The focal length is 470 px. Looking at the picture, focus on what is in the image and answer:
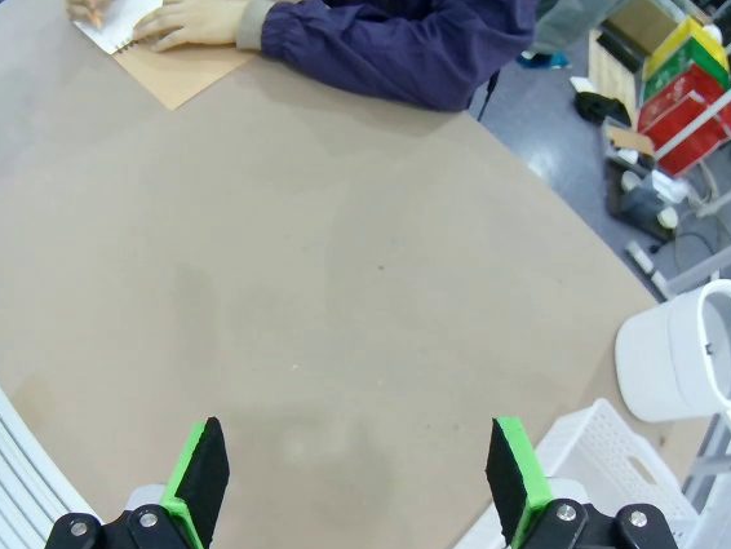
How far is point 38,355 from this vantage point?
365 millimetres

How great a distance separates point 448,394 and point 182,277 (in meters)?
0.276

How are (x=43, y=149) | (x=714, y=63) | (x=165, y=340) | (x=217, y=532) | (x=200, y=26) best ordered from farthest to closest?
(x=714, y=63)
(x=200, y=26)
(x=43, y=149)
(x=165, y=340)
(x=217, y=532)

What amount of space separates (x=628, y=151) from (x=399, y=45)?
1.709 meters

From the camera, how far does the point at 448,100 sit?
1.683 feet

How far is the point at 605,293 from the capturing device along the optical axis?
20.02 inches

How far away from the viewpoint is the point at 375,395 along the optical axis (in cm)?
41.8

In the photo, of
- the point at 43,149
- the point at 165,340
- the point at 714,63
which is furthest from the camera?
the point at 714,63

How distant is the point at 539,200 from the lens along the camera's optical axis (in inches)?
20.96

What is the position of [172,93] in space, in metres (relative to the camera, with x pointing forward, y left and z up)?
(0.485, 0.223, 0.212)

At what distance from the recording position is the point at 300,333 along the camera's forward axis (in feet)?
1.393

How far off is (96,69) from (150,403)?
41.4 centimetres

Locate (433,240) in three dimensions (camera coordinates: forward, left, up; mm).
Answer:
(484, -70, 35)

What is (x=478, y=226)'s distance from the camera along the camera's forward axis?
19.73 inches

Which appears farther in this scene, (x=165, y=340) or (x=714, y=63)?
(x=714, y=63)

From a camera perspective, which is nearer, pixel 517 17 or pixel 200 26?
pixel 517 17

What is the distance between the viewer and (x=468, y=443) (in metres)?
0.420

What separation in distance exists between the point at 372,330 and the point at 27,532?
39.5cm

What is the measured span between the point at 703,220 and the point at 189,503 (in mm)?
2473

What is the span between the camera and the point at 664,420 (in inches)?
17.31

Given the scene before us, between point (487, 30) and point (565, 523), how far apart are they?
1.651 ft

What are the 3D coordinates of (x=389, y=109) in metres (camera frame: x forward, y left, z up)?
(0.532, -0.028, 0.196)

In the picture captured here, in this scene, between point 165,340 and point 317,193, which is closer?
point 165,340
